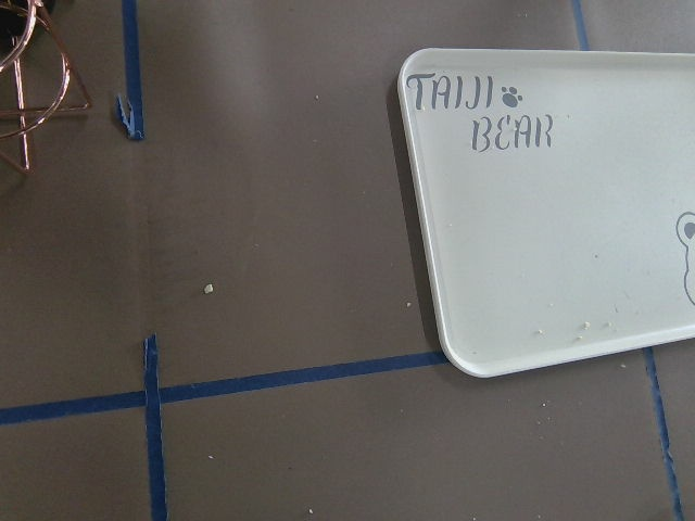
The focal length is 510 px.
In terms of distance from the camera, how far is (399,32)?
42.0cm

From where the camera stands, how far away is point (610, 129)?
46.1 centimetres

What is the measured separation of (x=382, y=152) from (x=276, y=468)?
9.65 inches

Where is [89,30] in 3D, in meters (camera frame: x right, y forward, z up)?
(-0.182, 0.354, 0.164)

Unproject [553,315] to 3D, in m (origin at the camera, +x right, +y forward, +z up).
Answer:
(0.168, 0.414, -0.042)

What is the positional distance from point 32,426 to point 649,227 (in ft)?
1.661

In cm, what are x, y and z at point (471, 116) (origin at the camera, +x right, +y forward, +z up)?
(10.4, 42.5, 12.4)

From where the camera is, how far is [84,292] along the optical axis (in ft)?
1.074

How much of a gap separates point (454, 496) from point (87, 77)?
0.396m

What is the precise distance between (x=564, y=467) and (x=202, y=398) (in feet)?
0.926

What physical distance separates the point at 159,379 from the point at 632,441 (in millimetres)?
376

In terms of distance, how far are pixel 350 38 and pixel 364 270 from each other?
0.621 ft

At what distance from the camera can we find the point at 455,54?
425 millimetres

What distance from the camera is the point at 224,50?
0.378 m

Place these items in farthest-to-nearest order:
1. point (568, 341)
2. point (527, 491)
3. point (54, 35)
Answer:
1. point (568, 341)
2. point (527, 491)
3. point (54, 35)

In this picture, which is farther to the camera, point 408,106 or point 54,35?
point 408,106

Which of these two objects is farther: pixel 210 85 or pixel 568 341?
pixel 568 341

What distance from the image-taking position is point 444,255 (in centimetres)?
39.8

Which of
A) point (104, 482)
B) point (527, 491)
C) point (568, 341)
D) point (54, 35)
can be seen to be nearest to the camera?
point (104, 482)

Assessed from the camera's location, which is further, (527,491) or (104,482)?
(527,491)

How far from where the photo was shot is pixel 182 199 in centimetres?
35.3

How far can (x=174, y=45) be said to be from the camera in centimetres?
36.9

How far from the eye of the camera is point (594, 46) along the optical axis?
1.554 ft
